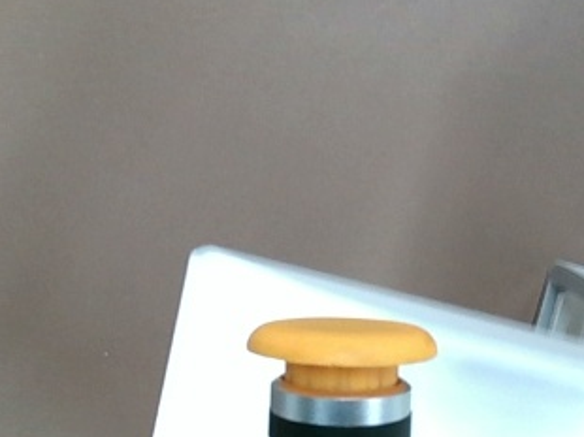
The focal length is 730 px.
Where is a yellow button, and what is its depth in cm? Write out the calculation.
Pixel: (332, 355)
Opposite edges: (268, 356), (432, 356)
Size in pixels = 432 - 268 = 164 px
True size ~ 3.5 cm
Depth = focal length * true size / size in pixels = 730 * 3.5 / 164 = 15.6 cm
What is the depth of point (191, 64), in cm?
45.2
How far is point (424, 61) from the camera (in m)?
0.447
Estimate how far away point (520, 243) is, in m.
0.465
